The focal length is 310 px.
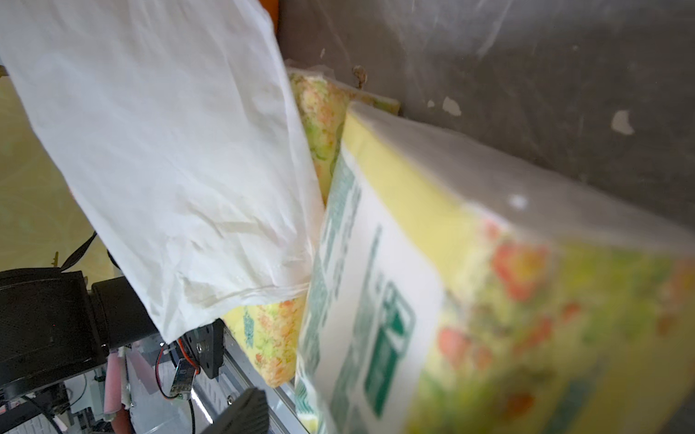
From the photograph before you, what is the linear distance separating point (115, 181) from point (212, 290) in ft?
0.175

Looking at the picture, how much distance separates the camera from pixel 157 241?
0.133 metres

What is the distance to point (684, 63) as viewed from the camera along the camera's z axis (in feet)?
0.229

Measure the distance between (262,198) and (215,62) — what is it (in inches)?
1.87

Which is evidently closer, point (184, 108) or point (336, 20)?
point (184, 108)

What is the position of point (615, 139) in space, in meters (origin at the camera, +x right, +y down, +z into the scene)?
(0.078, -0.021, 0.081)

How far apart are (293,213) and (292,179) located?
0.034 feet

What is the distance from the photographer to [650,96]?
75 mm

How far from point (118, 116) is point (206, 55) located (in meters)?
0.039

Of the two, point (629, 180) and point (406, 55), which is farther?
point (406, 55)

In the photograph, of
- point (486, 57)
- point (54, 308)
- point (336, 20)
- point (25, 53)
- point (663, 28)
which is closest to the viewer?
point (663, 28)

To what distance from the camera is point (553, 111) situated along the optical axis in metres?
0.092

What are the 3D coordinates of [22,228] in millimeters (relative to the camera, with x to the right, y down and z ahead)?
(-461, 17, 509)

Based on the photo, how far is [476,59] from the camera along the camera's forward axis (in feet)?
0.352

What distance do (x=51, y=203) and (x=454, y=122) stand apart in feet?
2.037

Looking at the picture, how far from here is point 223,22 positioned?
0.117 meters

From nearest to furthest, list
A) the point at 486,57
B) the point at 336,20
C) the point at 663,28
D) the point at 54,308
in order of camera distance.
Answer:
the point at 663,28 → the point at 486,57 → the point at 336,20 → the point at 54,308

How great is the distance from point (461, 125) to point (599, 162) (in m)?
0.047

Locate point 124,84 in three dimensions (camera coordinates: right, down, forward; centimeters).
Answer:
(-7.8, -4.4, 12.3)

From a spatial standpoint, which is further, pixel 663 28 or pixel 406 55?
pixel 406 55

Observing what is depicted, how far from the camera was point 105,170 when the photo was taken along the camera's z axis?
131 millimetres

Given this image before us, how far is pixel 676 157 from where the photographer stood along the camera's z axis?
72 mm

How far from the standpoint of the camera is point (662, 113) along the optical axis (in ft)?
0.241
